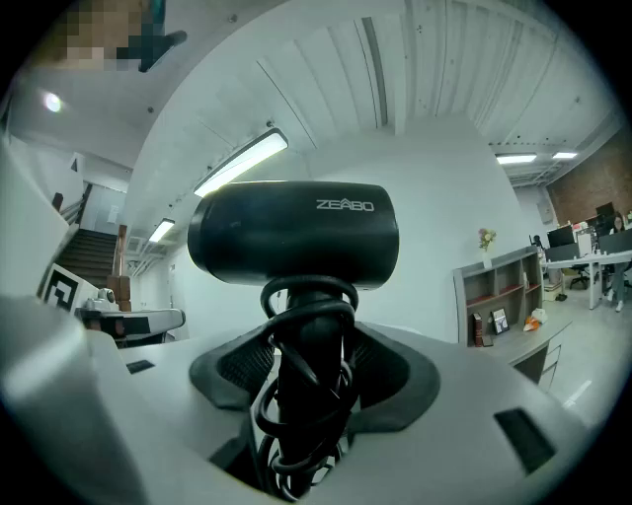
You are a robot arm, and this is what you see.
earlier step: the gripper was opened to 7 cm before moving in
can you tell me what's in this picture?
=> it's a fisheye view of a bright white office, with a black cylindrical device on a cable-wrapped stand up front, a low grey shelf and desks to the right, and stairs on the left.
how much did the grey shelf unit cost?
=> can't tell from the photo
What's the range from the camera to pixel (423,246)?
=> 1031 mm.
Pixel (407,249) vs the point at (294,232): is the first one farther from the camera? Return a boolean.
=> True
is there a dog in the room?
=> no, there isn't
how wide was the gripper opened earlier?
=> 7 cm
